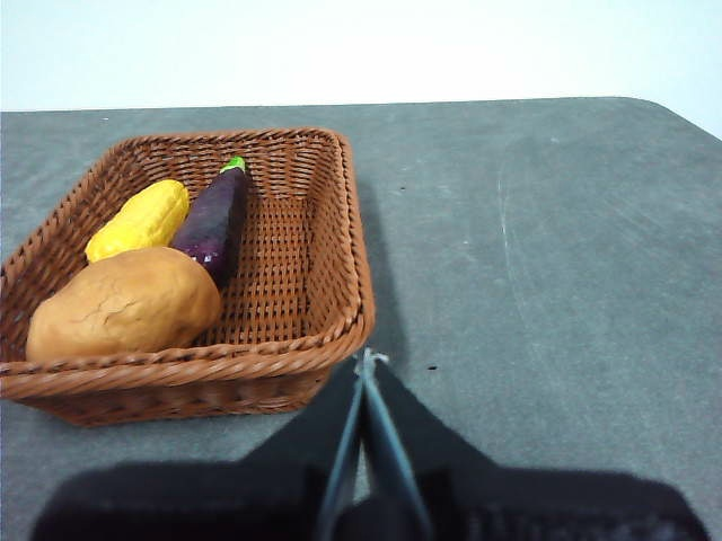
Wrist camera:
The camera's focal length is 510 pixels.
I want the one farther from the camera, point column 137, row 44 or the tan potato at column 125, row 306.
point column 137, row 44

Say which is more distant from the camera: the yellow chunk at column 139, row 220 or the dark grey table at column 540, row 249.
dark grey table

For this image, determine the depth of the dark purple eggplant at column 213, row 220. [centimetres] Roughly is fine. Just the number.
33

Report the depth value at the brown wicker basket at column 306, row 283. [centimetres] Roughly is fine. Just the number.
35

